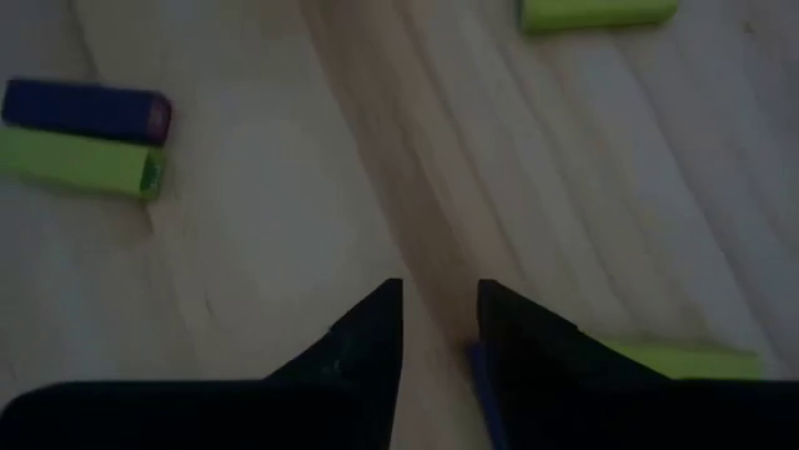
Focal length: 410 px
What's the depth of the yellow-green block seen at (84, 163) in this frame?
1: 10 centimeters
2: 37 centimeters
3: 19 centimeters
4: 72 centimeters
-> 3: 19 centimeters
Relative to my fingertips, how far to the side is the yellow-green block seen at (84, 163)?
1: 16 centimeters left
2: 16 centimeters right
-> 1: 16 centimeters left
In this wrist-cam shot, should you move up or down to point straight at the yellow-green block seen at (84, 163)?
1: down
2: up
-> 2: up
